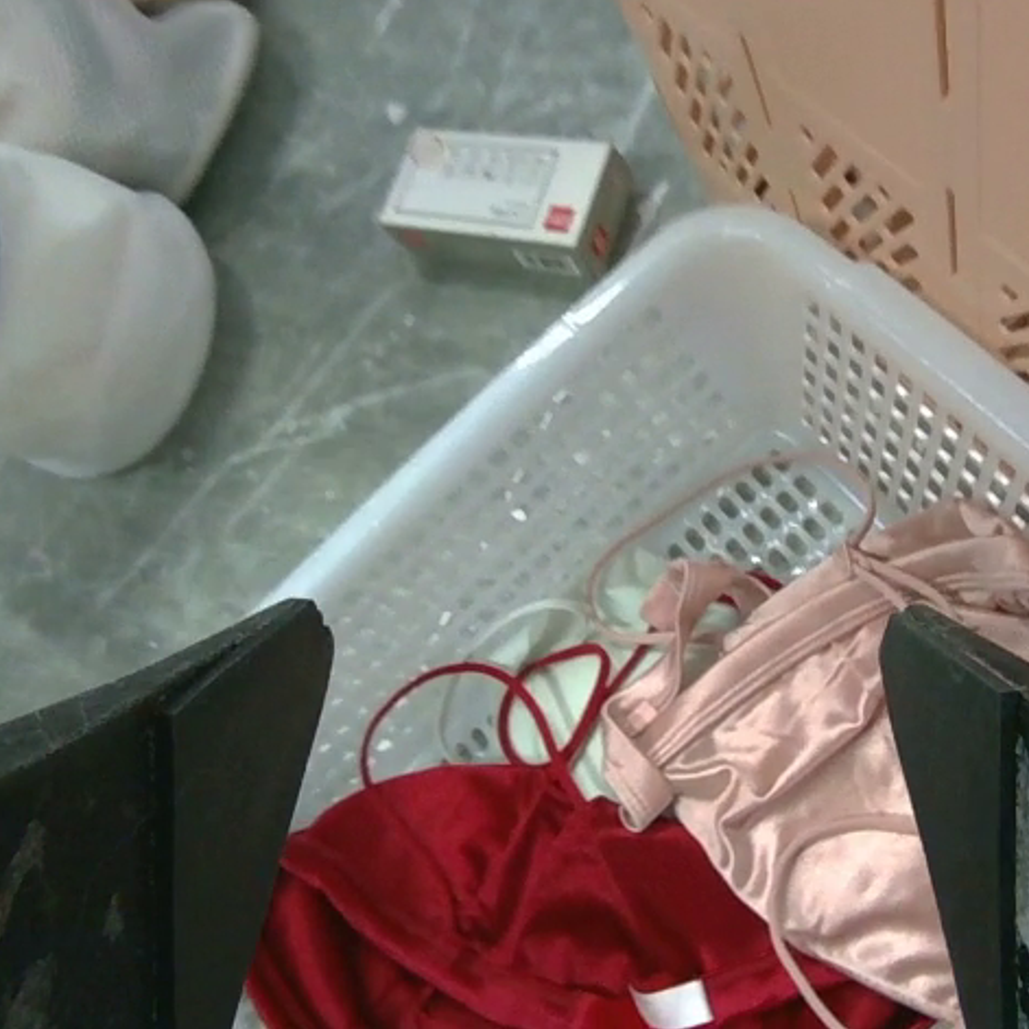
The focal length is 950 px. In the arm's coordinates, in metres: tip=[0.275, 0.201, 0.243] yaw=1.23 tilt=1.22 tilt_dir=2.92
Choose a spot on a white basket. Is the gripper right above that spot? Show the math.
White basket: pixel (748, 346)
Going straight down, the gripper lands at: (808, 735)
Gap right in the image ≈ -0.012 m
Gap up in the image ≈ 0.141 m
Image right, in the arm's axes = (cos(yaw), sin(yaw)) = (cos(1.23), sin(1.23)) = (0.334, 0.942)
Image up, in the arm's axes = (-sin(yaw), cos(yaw)) = (-0.942, 0.334)
Move = gap right × image right + gap up × image up = -0.012 × (0.334, 0.942) + 0.141 × (-0.942, 0.334) = (-0.137, 0.036) m
New position = tip + move = (0.275, 0.201) + (-0.137, 0.036) = (0.138, 0.237) m
Length of the move = √((-0.137)² + 0.036²) = 0.142 m
Lined up (within 0.02 m)? 0.142 ≥ 0.02, so no
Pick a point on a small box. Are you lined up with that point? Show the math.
Small box: pixel (510, 204)
Going straight down, the gripper lands at: (808, 735)
Gap right in the image ≈ -0.124 m
Gap up in the image ≈ 0.245 m
Image right, in the arm's axes = (cos(yaw), sin(yaw)) = (cos(1.23), sin(1.23)) = (0.334, 0.942)
Image up, in the arm's axes = (-sin(yaw), cos(yaw)) = (-0.942, 0.334)
Move = gap right × image right + gap up × image up = -0.124 × (0.334, 0.942) + 0.245 × (-0.942, 0.334) = (-0.272, -0.035) m
New position = tip + move = (0.275, 0.201) + (-0.272, -0.035) = (0.003, 0.166) m
Length of the move = √((-0.272)² + (-0.035)²) = 0.274 m
Lined up (within 0.02 m)? 0.274 ≥ 0.02, so no
